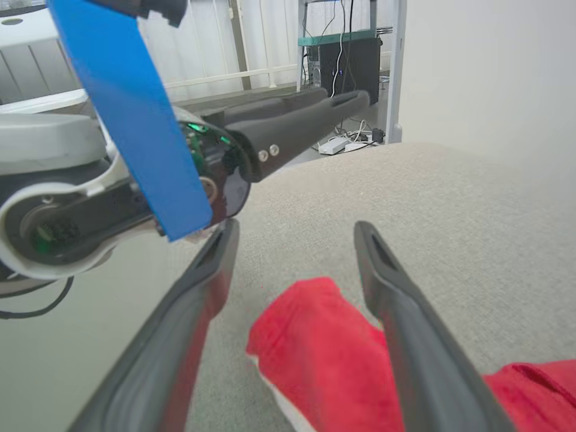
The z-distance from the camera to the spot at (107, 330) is 25 cm.
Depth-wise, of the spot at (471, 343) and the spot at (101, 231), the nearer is the spot at (101, 231).
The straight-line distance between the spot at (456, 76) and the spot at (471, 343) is 80 cm.
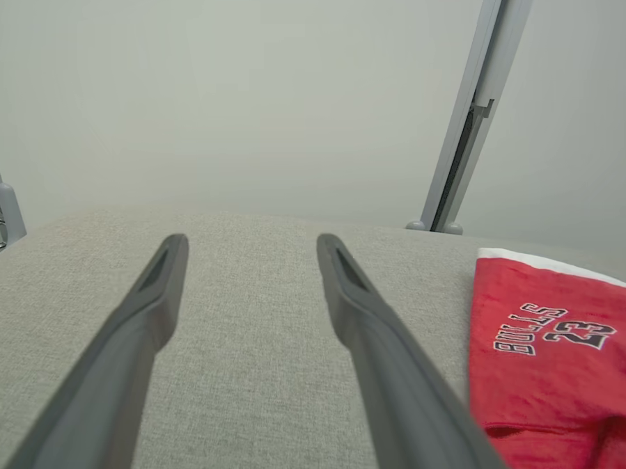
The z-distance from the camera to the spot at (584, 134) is 70 cm.
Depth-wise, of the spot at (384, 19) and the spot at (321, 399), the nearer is the spot at (321, 399).
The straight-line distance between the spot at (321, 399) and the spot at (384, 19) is 62 cm.
